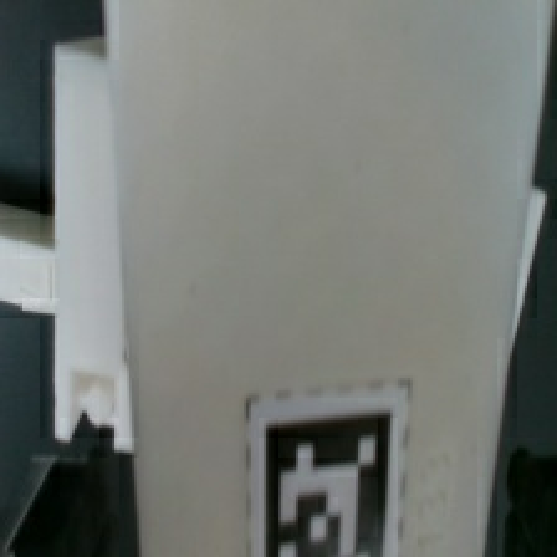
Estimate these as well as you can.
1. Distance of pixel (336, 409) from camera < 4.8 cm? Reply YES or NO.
NO
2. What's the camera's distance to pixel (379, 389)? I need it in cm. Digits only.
7.0
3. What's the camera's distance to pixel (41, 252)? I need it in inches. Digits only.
8.2
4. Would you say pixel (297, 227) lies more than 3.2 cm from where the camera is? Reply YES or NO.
YES
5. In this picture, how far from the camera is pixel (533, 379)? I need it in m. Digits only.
0.263
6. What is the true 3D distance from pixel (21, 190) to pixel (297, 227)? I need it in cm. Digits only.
22.6
